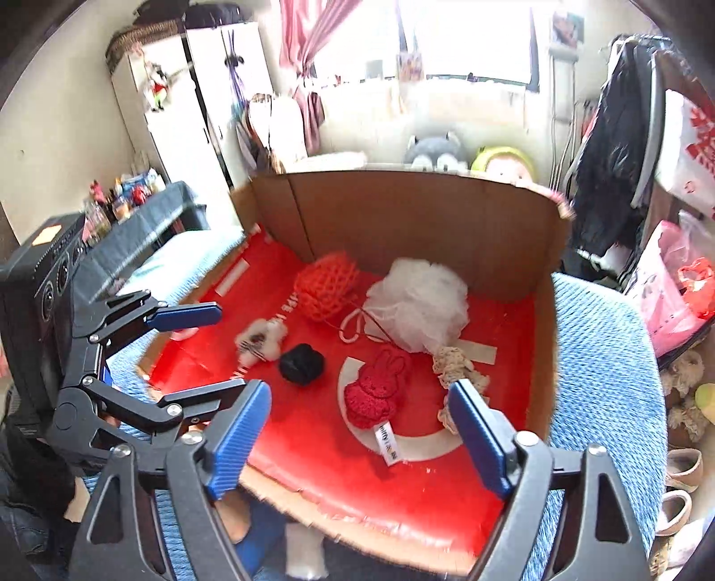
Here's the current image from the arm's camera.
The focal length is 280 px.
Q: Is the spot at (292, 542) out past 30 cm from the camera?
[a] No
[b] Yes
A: [a] No
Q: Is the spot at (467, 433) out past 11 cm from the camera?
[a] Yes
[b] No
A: [b] No
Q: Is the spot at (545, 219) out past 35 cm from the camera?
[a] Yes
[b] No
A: [b] No
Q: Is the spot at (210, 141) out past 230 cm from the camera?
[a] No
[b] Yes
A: [a] No
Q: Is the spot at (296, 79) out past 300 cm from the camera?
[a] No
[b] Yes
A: [a] No
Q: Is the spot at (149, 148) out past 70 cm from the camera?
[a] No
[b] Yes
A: [b] Yes
